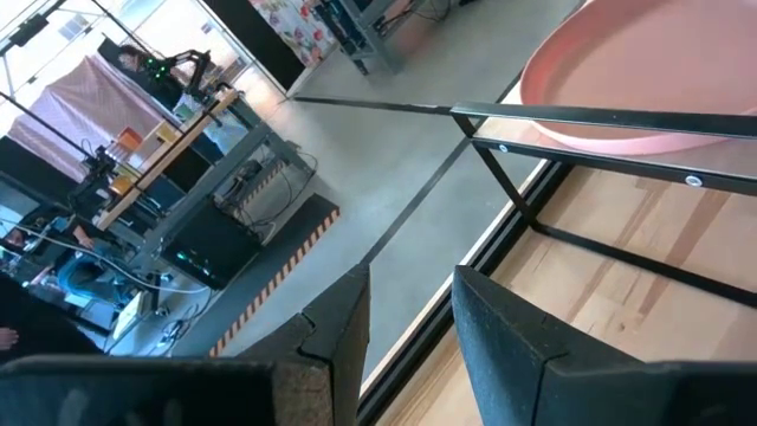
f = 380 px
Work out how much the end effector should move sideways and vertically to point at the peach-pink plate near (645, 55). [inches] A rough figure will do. right by 7 inches, up by 3 inches
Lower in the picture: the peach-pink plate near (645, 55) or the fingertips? the fingertips
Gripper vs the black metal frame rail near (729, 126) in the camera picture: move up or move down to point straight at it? up
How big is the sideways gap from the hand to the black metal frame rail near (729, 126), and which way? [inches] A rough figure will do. right by 5 inches
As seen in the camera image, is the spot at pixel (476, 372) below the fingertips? yes
